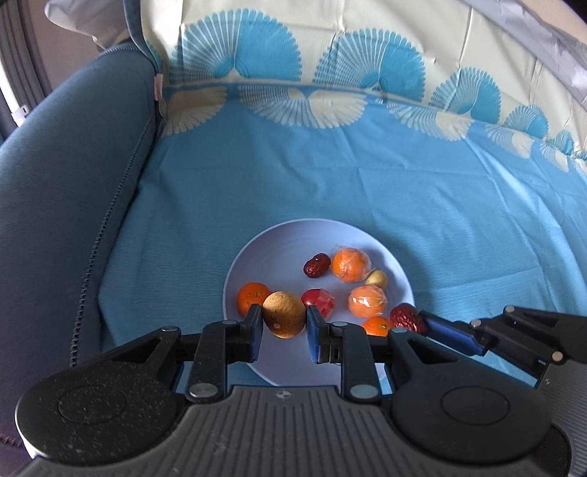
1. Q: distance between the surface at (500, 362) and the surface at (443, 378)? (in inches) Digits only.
12.3
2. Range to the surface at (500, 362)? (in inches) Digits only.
9.5
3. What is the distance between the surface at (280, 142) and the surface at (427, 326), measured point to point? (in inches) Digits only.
14.5
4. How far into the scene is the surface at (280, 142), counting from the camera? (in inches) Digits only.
17.1
